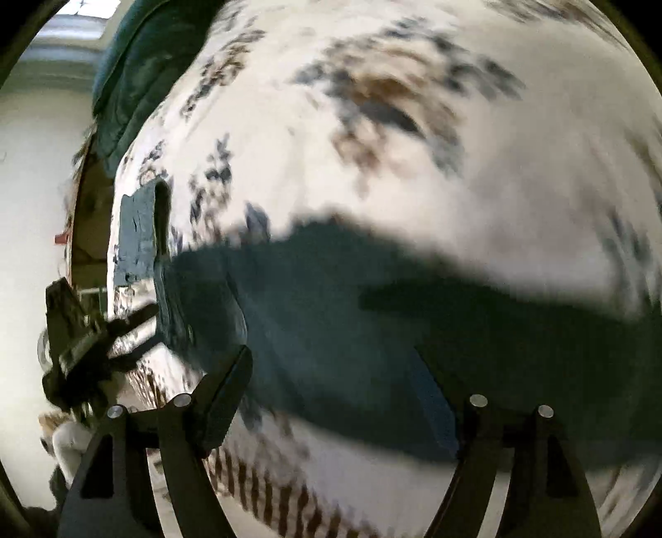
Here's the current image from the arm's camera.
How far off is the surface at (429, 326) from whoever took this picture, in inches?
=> 4.3
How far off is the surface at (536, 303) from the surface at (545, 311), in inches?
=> 0.3
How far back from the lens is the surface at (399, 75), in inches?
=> 4.1
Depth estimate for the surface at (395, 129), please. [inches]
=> 4.3
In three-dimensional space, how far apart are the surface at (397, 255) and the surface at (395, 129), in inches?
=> 2.6
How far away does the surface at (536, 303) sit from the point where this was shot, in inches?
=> 3.3
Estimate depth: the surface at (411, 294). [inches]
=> 4.5
